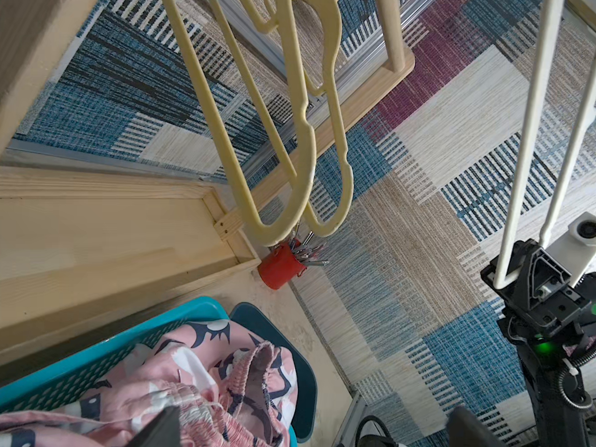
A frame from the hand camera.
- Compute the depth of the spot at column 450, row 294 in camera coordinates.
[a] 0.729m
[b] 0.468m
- [a]
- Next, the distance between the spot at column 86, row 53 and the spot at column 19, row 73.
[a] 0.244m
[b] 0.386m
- [b]
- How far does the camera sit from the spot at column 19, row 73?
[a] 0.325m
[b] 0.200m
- [b]
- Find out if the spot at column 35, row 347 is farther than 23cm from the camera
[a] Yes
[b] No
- [a]
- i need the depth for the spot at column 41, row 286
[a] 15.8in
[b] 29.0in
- [a]
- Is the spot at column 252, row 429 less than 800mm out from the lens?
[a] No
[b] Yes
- [b]
